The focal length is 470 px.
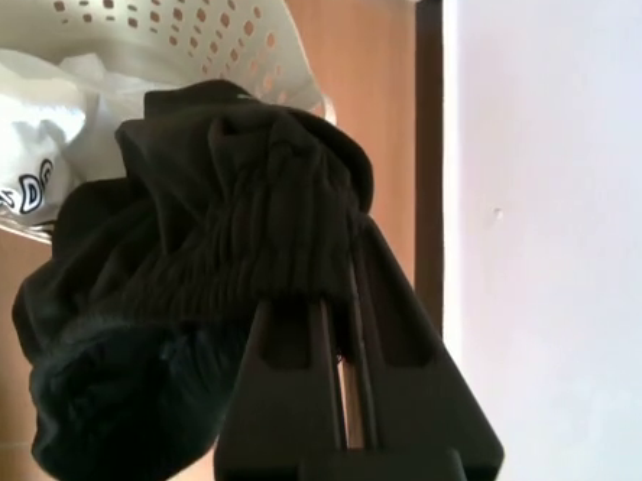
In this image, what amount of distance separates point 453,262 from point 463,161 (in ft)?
0.547

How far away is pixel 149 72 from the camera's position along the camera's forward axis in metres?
0.710

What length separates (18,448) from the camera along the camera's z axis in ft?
2.066

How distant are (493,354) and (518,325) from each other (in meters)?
0.065

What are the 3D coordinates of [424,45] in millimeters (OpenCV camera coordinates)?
(193, -364, 889)

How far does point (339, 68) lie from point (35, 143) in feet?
1.935

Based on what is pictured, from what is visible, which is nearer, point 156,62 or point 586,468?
point 586,468

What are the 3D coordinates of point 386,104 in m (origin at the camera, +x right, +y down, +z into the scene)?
(0.124, -0.256, 0.896)

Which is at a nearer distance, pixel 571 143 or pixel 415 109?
pixel 571 143

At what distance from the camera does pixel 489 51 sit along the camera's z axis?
741 mm

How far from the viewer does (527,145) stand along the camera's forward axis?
0.659m

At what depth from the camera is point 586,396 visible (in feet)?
1.813

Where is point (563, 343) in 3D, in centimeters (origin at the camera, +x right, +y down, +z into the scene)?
(29.3, 12.5, 58.5)

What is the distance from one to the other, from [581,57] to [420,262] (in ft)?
1.325

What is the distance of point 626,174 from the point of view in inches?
20.55

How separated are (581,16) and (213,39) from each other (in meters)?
0.460

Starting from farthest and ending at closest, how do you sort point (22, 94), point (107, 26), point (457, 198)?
point (457, 198) → point (107, 26) → point (22, 94)

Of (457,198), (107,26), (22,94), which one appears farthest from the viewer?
(457,198)

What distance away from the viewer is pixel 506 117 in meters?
0.699

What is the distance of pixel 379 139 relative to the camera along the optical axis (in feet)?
2.899

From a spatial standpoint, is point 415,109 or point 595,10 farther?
point 415,109

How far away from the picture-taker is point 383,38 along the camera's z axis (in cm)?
90.7

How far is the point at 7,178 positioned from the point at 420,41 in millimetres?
768
